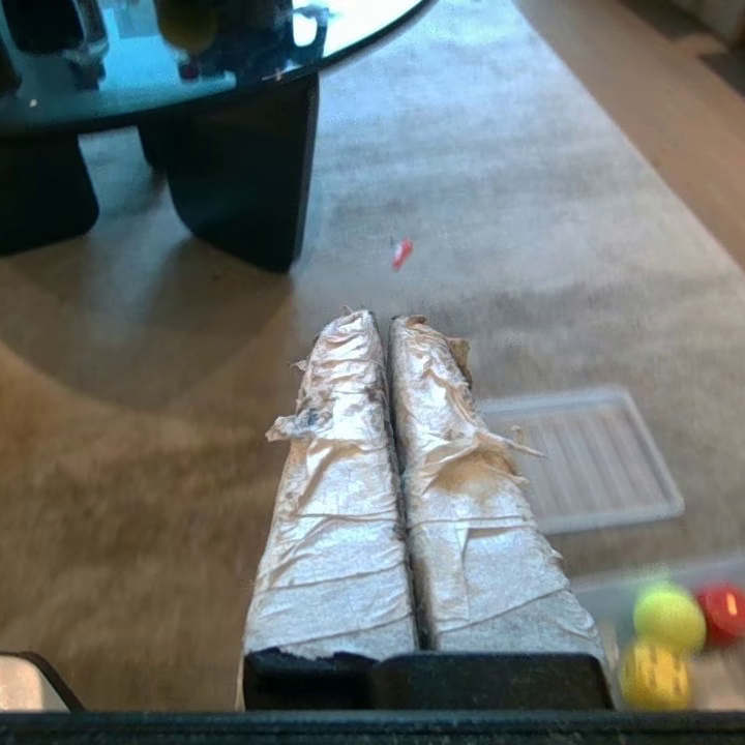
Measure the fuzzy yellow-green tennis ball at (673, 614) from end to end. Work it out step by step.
Actual size: about 5.9 cm
Endpoints: (661, 644), (684, 590)
Apparent size = sqrt((684 - 661)^2 + (644 - 590)^2) = 59 px
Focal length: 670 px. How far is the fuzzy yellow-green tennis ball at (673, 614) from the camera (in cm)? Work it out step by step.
Distance from the camera = focal length * actual size / apparent size = 670 * 5.9 / 59 = 67.0 cm
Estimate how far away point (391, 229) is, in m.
1.13
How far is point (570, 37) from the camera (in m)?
1.56
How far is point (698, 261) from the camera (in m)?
1.07
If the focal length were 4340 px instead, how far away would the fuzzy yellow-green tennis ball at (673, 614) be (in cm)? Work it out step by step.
Distance from the camera = focal length * actual size / apparent size = 4340 * 5.9 / 59 = 434.0 cm
